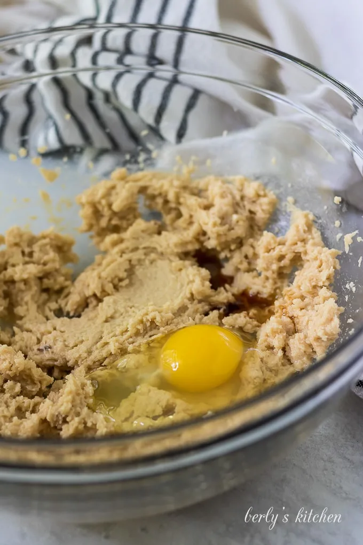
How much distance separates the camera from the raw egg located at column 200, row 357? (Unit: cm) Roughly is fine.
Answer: Maybe 37 cm.
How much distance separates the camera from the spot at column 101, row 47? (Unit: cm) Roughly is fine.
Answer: Maybe 45 cm.
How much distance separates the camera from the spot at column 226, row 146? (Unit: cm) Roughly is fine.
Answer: Maybe 45 cm.
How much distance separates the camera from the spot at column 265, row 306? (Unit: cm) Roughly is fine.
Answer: Maybe 41 cm.
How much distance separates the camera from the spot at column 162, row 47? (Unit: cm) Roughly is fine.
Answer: Maybe 45 cm.
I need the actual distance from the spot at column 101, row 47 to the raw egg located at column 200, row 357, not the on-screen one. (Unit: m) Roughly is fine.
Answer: I get 0.20 m.
